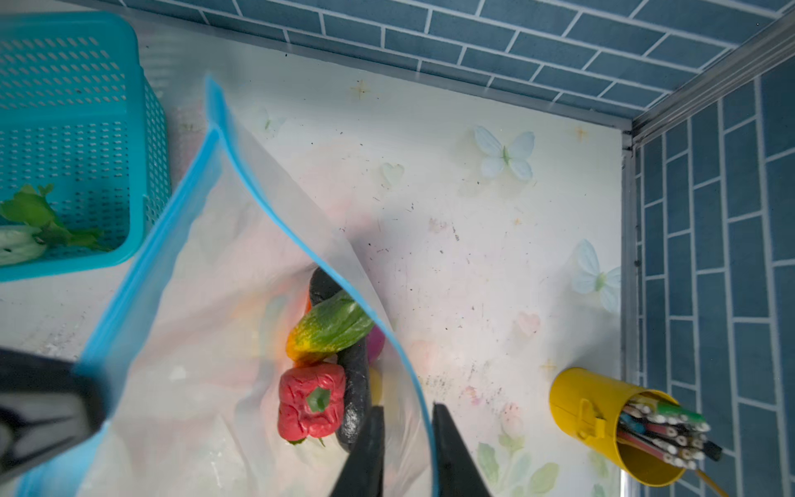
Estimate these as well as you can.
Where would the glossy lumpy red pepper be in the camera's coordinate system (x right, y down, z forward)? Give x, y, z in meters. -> [-0.073, 0.093, 0.220]
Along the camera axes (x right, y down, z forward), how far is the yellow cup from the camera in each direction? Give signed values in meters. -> [0.229, 0.159, 0.347]
